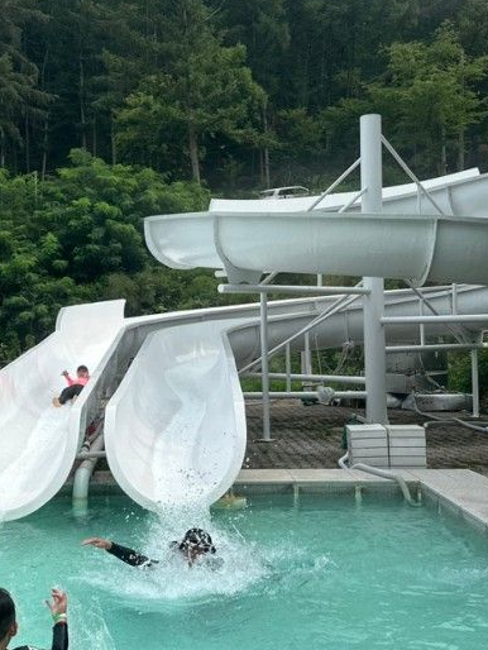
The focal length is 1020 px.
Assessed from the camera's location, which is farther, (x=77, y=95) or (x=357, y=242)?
(x=77, y=95)

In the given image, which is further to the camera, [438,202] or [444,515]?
[438,202]

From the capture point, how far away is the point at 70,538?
8031mm

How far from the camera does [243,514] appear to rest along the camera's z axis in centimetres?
868

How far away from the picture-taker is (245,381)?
1919 centimetres

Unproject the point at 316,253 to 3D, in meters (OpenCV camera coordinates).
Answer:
(0.66, -0.65, 9.42)

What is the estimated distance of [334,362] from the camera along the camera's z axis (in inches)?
844

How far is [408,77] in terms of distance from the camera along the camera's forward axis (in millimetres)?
31920

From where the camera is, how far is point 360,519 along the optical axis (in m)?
8.53

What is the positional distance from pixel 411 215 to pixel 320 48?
30.2m

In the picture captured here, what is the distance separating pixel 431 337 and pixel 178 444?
9.04 meters

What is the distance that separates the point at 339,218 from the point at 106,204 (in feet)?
55.4

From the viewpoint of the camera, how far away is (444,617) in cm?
603

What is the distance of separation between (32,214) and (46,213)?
559mm

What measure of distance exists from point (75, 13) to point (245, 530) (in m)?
31.8

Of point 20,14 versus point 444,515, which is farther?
point 20,14

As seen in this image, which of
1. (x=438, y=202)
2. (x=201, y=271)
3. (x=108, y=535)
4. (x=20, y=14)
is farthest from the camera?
(x=20, y=14)

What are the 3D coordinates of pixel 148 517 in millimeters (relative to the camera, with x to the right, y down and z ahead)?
(-813, 1638, 8706)

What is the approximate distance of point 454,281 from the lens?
10625 millimetres

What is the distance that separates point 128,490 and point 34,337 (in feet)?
53.3

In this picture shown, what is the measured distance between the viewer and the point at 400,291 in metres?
15.3

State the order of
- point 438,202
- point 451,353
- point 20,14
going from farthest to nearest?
point 20,14
point 451,353
point 438,202

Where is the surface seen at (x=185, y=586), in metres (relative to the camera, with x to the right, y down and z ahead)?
(-0.38, 1.65, 6.52)
